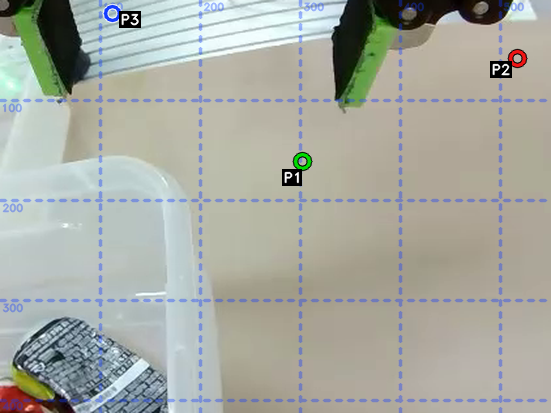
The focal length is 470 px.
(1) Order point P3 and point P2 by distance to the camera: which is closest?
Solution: point P2
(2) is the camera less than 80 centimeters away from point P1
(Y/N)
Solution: Y.
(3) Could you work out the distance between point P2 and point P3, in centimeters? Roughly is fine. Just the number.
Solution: 69
